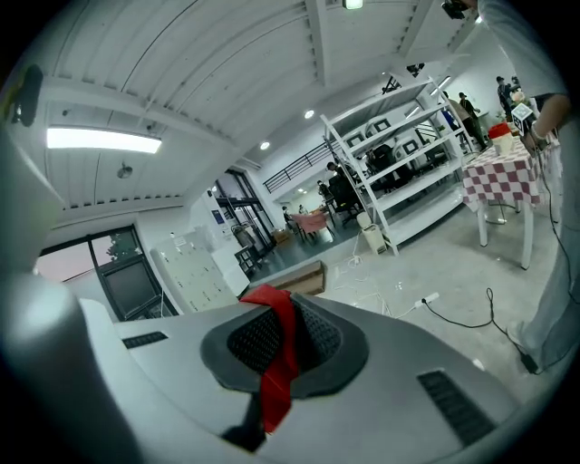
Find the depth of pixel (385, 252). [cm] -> About 164.4 cm.
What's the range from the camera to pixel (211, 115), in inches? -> About 53.6 in.
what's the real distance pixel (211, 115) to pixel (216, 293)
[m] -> About 2.738 m.
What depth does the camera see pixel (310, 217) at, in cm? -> About 288.9 cm.
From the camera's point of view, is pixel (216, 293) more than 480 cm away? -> No.
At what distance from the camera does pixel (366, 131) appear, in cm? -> About 142.9 cm.
